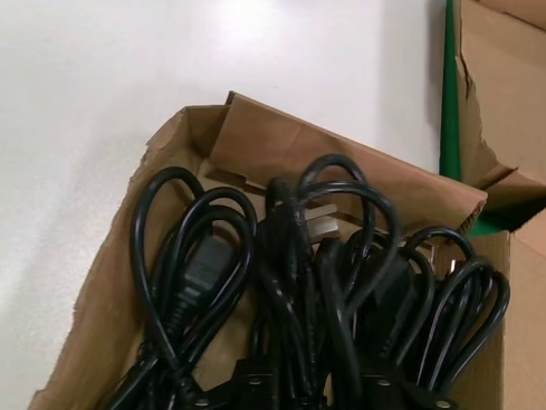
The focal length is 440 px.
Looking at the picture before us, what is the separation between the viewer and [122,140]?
0.280m

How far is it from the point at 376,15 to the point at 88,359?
1.166 feet

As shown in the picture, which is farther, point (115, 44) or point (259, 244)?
point (115, 44)

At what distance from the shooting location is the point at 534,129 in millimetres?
388

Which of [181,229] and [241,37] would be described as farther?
[241,37]

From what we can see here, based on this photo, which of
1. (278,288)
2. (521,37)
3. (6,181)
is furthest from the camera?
(521,37)

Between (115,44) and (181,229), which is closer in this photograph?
(181,229)

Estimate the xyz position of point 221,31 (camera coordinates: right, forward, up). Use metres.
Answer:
(-0.039, 0.334, 0.133)

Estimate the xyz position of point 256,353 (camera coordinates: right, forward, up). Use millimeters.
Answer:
(-9, 237, -80)

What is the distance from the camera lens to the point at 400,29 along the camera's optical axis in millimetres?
391

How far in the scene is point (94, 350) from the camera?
18.8cm

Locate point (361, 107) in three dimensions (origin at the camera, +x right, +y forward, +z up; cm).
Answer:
(7.0, 34.2, 7.7)

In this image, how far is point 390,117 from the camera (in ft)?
1.138

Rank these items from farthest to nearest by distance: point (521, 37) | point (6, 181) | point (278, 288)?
1. point (521, 37)
2. point (6, 181)
3. point (278, 288)

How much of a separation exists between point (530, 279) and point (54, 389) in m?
0.274

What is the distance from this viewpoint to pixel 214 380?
9.37 inches

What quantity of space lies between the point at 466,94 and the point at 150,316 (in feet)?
0.900

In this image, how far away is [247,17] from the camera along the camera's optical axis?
1.133 ft

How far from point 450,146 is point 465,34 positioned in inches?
5.36

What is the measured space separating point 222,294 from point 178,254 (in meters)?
0.031

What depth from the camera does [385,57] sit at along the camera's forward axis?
14.60 inches

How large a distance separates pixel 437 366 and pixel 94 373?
0.562 ft

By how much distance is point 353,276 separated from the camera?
0.224 metres
